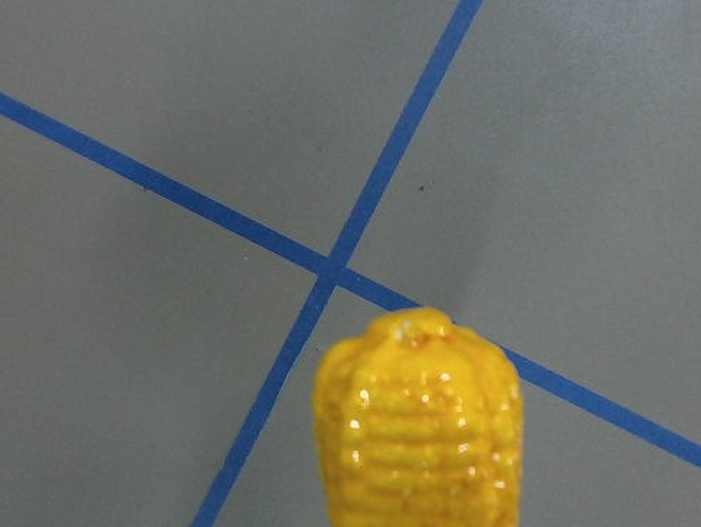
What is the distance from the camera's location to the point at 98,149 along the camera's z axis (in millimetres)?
335

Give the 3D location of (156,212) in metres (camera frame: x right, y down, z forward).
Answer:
(-0.098, -0.026, 0.336)

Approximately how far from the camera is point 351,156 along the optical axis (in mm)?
329

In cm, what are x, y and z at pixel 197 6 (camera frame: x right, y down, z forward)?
(-7.5, -12.7, 32.9)

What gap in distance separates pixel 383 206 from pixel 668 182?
14.0 cm

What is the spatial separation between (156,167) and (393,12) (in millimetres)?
141

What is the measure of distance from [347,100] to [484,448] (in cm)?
19.6

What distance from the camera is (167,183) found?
0.33 m

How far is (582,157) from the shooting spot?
1.062ft

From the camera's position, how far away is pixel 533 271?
0.33m

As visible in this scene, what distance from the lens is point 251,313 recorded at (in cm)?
33.6

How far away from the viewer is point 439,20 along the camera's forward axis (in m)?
0.32

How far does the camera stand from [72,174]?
0.34m

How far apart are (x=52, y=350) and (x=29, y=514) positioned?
87 mm

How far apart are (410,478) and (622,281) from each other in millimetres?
188

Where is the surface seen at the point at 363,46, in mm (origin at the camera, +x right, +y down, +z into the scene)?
(6, -107, 326)

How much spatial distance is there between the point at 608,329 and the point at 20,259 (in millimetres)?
297

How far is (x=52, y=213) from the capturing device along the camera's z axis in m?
0.34
